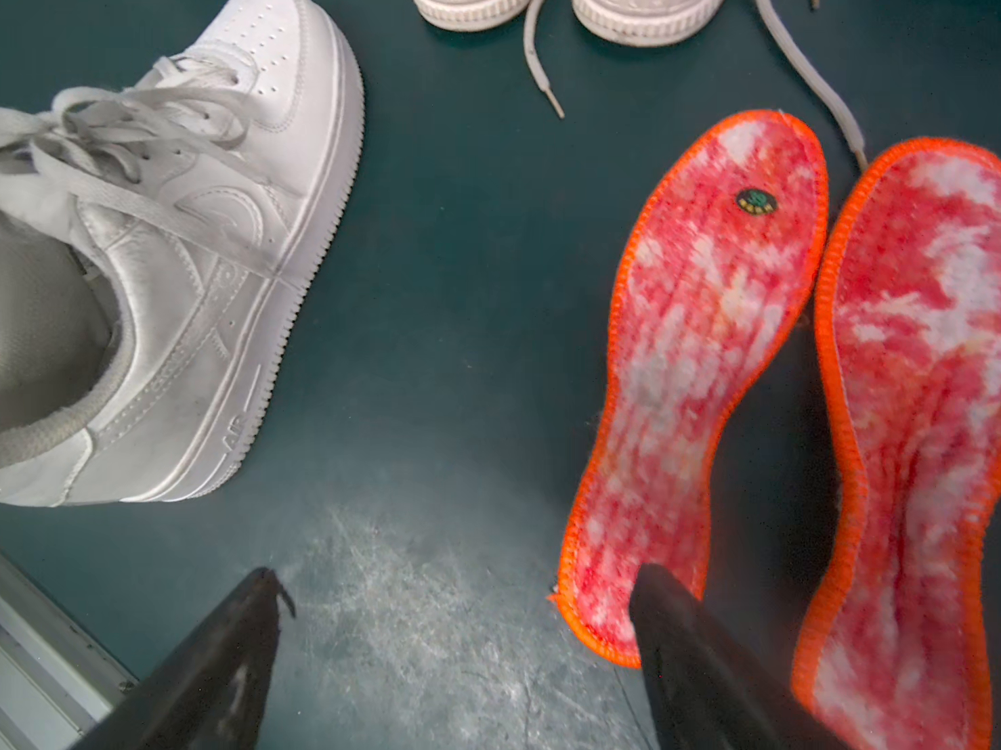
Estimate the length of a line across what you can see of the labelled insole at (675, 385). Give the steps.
Real size ≈ 24.4 cm
Endpoints: (584, 642), (774, 112)
Size in the image = √((774 − 584)² + (642 − 112)²) = 563 px
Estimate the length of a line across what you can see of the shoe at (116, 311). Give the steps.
Real size ≈ 21.1 cm
Endpoints: (65, 503), (189, 47)
Size in the image = √((189 − 65)² + (503 − 47)²) = 473 px
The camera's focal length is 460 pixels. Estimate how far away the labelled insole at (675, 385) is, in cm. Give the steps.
Depth = focal length × real size / size in the image = 460 × 24.4 / 563 = 19.9 cm
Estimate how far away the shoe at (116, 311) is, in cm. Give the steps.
Depth = focal length × real size / size in the image = 460 × 21.1 / 473 = 20.5 cm
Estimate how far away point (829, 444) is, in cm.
19.3
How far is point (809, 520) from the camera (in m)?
0.188
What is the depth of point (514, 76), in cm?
26.8
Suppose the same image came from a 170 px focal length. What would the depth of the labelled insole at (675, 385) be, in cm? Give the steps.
Depth = focal length × real size / size in the image = 170 × 24.4 / 563 = 7.4 cm
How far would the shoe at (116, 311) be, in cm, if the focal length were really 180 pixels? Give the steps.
Depth = focal length × real size / size in the image = 180 × 21.1 / 473 = 8.0 cm
